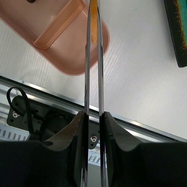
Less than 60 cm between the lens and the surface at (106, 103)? Yes
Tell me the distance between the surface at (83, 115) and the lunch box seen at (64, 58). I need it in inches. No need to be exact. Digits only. 7
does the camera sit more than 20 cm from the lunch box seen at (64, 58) Yes
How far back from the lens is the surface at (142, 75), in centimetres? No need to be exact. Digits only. 30
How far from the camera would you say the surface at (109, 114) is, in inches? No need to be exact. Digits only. 5
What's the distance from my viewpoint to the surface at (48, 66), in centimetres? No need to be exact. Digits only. 29
